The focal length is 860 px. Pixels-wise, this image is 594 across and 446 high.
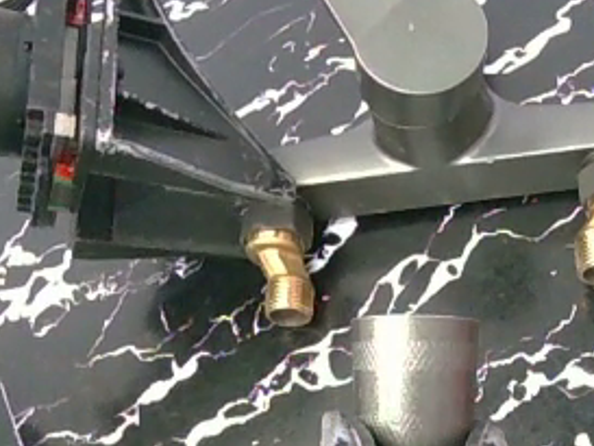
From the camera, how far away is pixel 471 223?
0.373 meters

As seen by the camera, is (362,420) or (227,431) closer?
(362,420)

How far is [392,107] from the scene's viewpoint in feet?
1.083

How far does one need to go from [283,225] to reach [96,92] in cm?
9.0

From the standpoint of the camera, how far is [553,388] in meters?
0.311

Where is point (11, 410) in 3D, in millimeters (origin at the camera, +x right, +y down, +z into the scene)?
(-128, 86, 405)

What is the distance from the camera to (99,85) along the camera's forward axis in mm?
332

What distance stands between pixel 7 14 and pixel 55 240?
0.142 meters

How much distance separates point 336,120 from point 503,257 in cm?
12.7

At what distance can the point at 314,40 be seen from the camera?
1.595ft

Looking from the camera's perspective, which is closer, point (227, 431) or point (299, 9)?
point (227, 431)

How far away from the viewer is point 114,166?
1.071ft

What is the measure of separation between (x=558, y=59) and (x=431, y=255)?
124 mm

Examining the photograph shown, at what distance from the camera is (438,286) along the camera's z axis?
1.179ft

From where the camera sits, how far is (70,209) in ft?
1.148

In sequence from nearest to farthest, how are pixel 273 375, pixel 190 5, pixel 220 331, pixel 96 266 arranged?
pixel 273 375
pixel 220 331
pixel 96 266
pixel 190 5

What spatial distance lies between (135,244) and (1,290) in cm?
10.8

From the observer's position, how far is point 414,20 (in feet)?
1.054

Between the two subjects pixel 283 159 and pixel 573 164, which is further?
pixel 283 159

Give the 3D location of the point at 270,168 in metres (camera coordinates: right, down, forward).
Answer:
(-0.010, -0.022, 0.364)

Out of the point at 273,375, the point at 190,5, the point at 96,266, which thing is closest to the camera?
the point at 273,375

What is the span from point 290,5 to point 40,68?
0.212 m

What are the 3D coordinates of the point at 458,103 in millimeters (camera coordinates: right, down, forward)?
(61, -45, 325)
